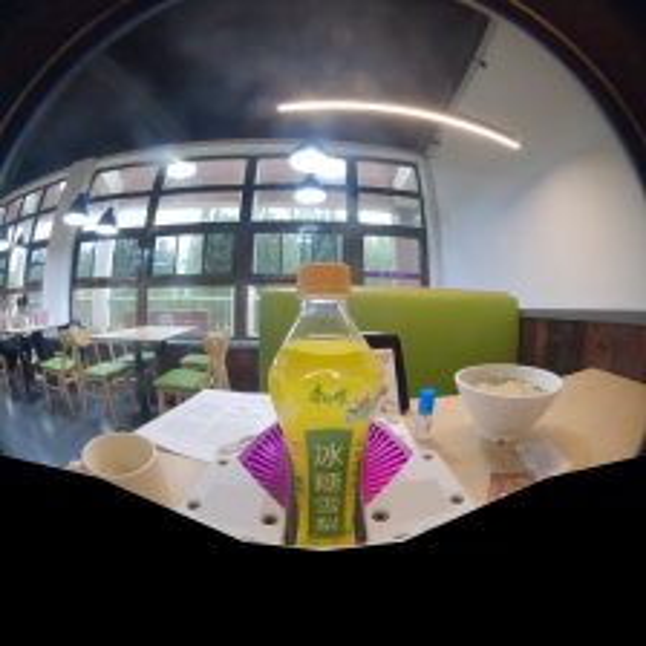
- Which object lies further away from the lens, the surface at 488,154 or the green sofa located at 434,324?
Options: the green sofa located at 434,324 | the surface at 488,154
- the surface at 488,154
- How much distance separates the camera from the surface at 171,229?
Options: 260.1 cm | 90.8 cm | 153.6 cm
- 260.1 cm
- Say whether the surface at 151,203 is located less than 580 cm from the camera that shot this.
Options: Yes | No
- Yes
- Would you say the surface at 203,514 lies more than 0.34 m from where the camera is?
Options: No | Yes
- No
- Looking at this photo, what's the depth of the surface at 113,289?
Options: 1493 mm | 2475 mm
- 2475 mm
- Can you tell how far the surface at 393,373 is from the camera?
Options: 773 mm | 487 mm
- 487 mm
